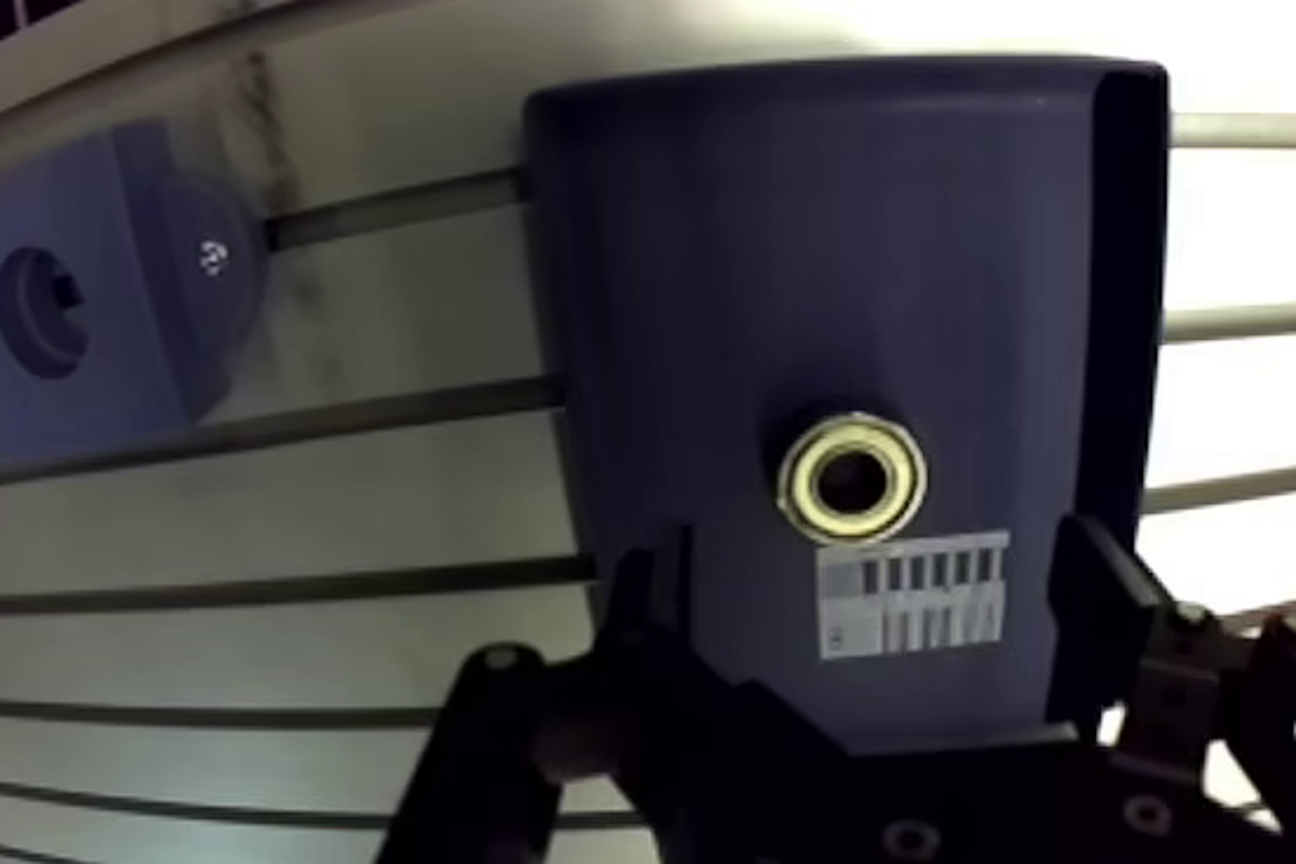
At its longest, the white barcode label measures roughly 50 millimeters.
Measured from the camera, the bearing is 210 millimeters away.
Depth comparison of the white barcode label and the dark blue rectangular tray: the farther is the white barcode label.
